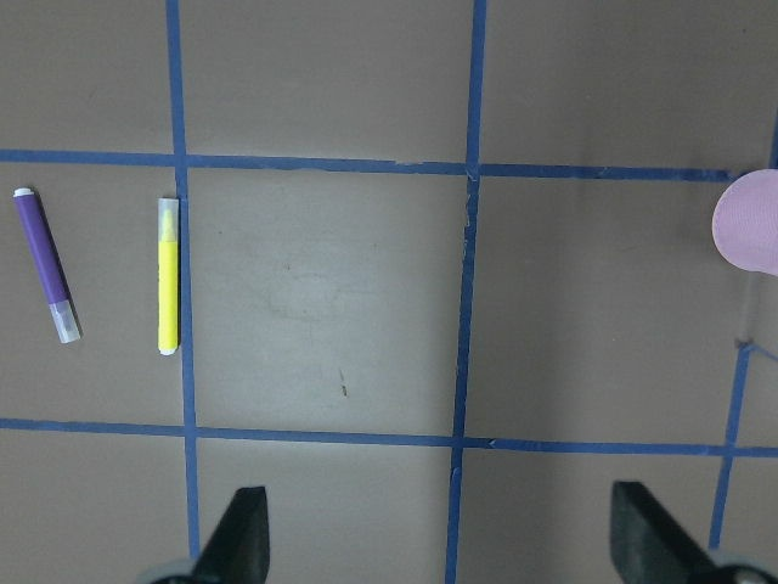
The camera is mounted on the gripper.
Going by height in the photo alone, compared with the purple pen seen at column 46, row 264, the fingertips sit lower.
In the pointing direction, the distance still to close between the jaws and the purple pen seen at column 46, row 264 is 12.6 in.
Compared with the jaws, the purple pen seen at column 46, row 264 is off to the left.
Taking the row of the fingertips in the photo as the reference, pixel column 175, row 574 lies below it.
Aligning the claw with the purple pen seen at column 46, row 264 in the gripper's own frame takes 12.0 in left and 1.9 in up.
